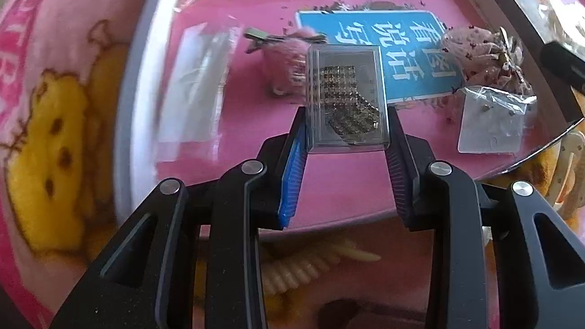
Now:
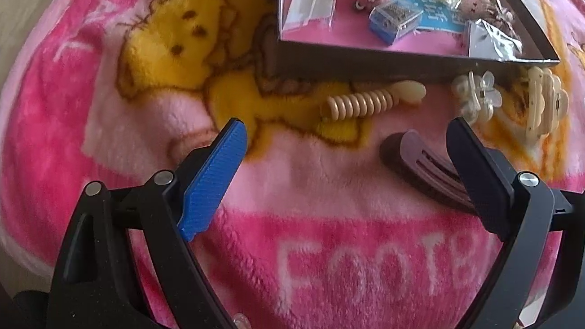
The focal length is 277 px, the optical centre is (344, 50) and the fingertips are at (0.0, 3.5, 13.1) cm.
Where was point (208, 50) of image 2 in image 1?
[75, 190]
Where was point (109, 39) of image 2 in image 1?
out of view
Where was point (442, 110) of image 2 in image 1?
[411, 257]
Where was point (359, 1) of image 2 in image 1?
[277, 83]
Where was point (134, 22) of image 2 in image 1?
[13, 137]
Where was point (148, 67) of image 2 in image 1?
[27, 221]
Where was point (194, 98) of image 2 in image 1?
[76, 266]
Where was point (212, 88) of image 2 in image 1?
[90, 251]
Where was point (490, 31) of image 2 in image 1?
[495, 98]
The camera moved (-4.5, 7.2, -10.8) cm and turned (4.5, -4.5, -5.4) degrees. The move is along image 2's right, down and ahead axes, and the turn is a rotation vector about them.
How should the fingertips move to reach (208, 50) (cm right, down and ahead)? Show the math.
In image 1: (75, 190)
Lens distortion: too large to triangulate
Depth by eye ≈ 19.6 cm
Right of the camera ≈ -10.6 cm
Down from the camera ≈ 0.0 cm
From the fingertips = (right, down, depth) − fingertips = (-10.6, 0.0, 19.6) − (0.0, 3.5, 13.1) = (-10.6, -3.5, 6.5) cm
If I closed now, would that point be between the fingertips? no
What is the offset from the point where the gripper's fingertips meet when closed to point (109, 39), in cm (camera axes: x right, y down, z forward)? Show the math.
In image 1: out of view, so can't triangulate
Depth by eye ≈ 17.1 cm
Right of the camera ≈ -19.9 cm
Down from the camera ≈ -0.9 cm
From the fingertips = (right, down, depth) − fingertips = (-19.9, -0.9, 17.1) − (0.0, 3.5, 13.1) = (-19.9, -4.4, 4.0) cm
If I closed now, would that point be between the fingertips? no
